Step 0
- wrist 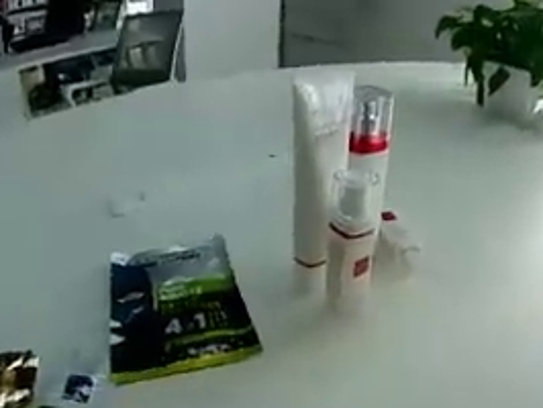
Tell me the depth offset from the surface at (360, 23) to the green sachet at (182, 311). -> -270.5 cm
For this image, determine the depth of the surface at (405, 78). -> 116.8 cm
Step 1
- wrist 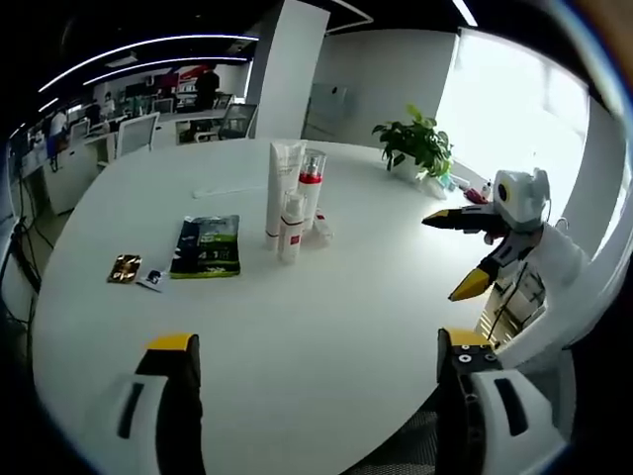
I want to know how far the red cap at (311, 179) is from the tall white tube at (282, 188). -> 5.5 cm
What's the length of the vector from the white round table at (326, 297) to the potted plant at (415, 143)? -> 82.4 cm
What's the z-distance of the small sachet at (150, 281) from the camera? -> 23.7 cm
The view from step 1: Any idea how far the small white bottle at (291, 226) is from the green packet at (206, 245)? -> 16.3 cm
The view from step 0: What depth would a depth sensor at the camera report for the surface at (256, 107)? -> 86.6 cm
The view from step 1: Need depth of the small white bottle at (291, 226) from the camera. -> 29.2 cm
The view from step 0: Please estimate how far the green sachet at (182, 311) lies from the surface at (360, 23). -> 317.0 cm
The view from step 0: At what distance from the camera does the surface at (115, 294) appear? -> 37.0 cm
